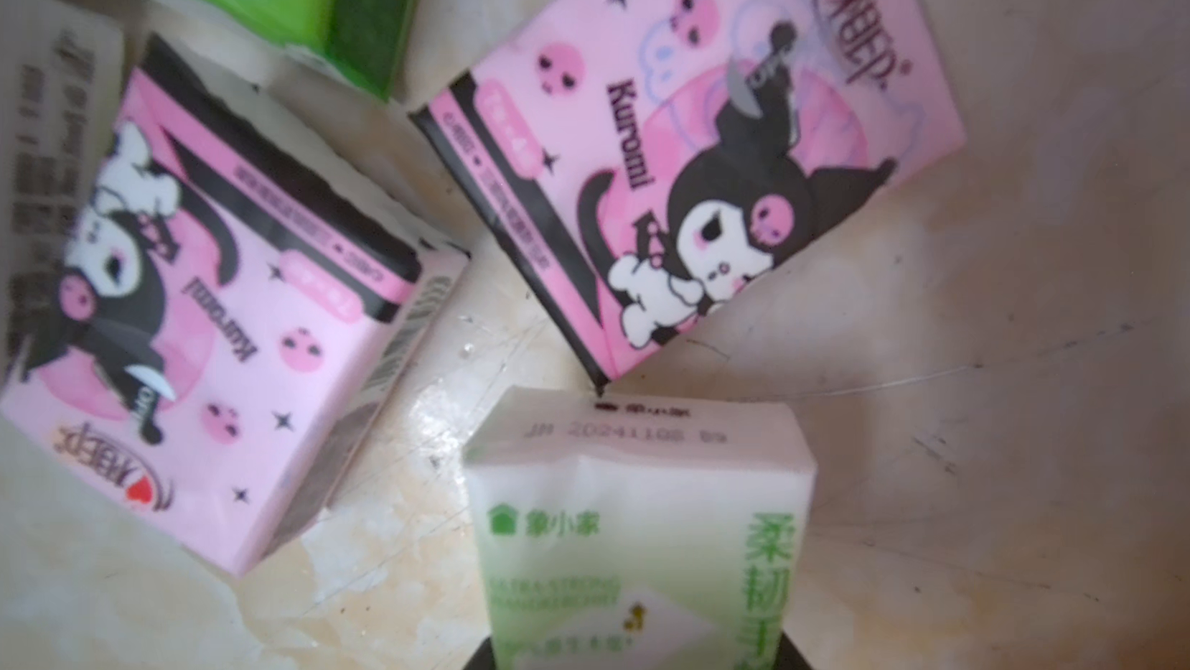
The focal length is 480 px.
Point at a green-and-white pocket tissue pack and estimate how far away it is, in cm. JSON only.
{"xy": [635, 538], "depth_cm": 7.4}
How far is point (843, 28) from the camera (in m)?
0.072
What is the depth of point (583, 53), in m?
0.073
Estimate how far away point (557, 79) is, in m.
0.074
